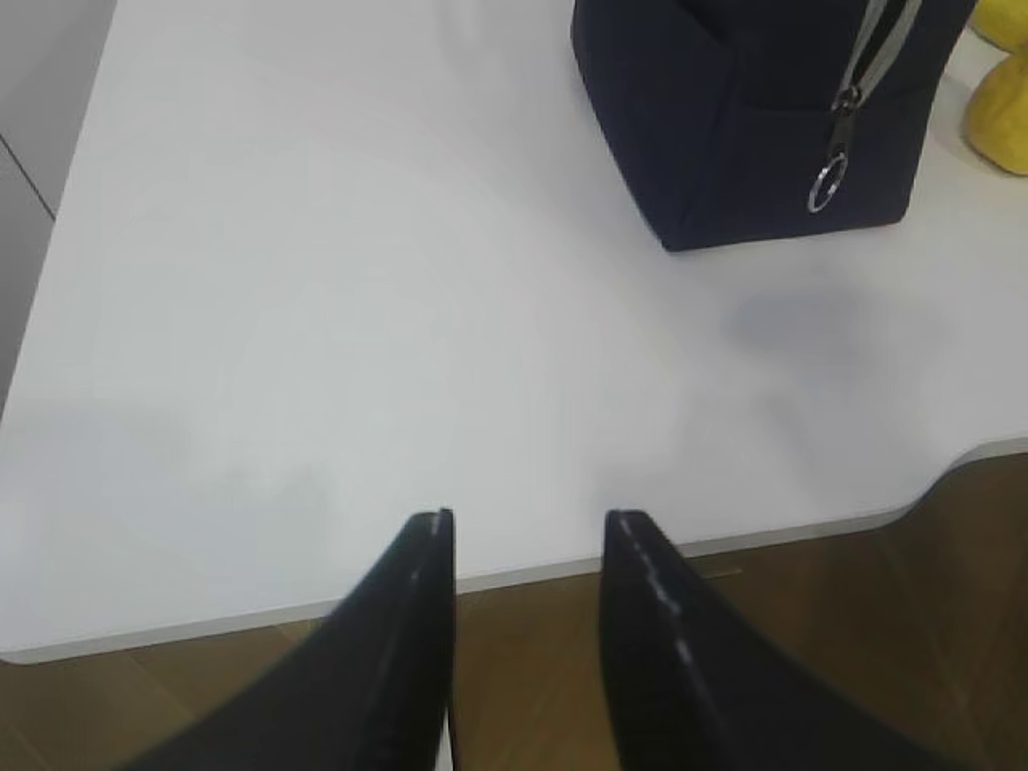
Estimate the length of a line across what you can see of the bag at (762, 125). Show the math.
Real size: about 17.9 cm
Opposite edges: (601, 125), (926, 125)
Size in the image = 926 - 601 = 325 px
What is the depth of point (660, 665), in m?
0.082
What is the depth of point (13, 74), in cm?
57.9
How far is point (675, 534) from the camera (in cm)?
35.7
